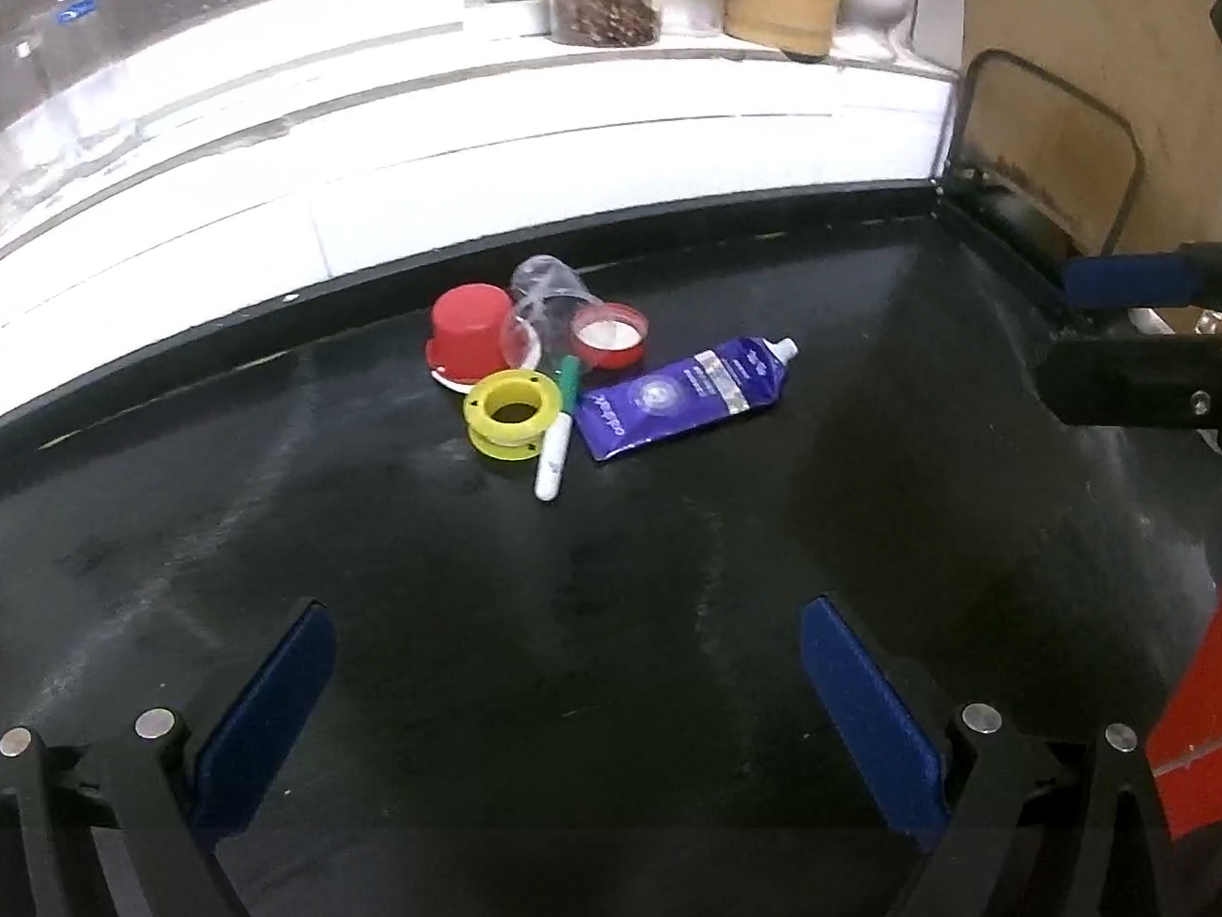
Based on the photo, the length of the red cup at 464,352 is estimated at 6.6 centimetres.
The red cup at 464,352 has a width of 4.3 centimetres.
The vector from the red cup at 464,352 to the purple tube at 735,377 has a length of 17.0 centimetres.
